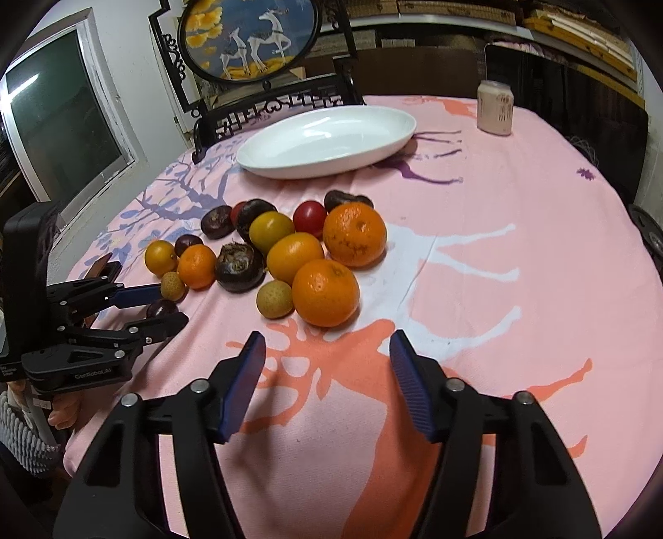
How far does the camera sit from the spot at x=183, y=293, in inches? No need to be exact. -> 8 in
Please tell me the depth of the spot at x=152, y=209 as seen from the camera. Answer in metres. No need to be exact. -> 0.37 m
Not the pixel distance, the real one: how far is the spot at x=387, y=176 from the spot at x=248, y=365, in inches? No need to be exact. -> 9 in
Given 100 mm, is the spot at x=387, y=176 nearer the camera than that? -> no
